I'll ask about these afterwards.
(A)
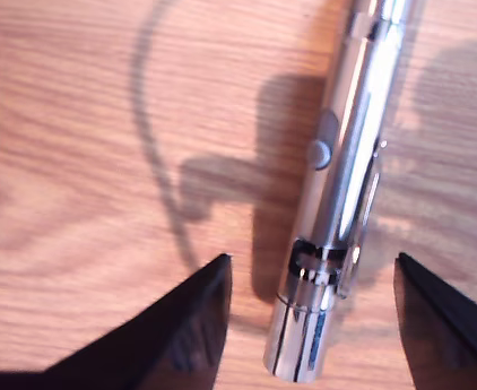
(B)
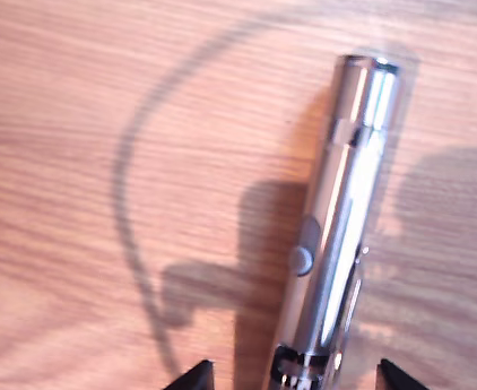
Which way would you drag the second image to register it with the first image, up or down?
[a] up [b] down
a
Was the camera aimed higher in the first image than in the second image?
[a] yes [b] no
b
